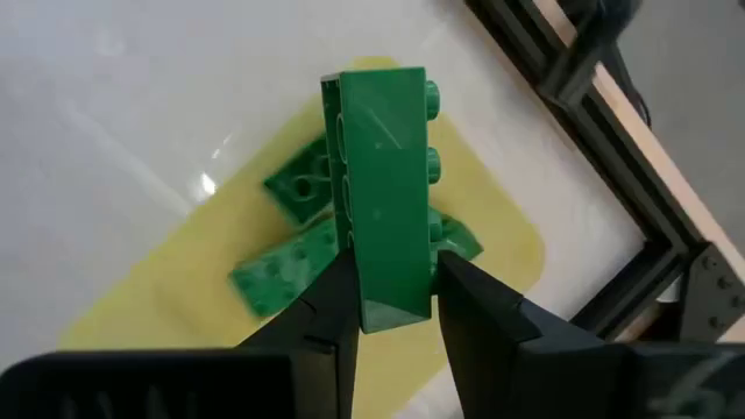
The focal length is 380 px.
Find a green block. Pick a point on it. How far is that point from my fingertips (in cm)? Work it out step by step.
Where the fingertips would meet: pixel (406, 270), depth ≈ 10.9 cm
Green block: pixel (381, 103), depth ≈ 8.5 cm
Forward = object depth − fingertip depth = 8.5 − 10.9 = -2.4 cm
Right of the fingertips ≈ -0.8 cm
Down from the fingertips ≈ -4.1 cm
Total distance = √(forward² + right² + down²) = √((-2.4)² + (-0.8)² + (-4.1)²) = 4.8 cm
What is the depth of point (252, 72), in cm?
20.7
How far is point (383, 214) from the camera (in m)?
0.089
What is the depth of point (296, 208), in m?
0.203
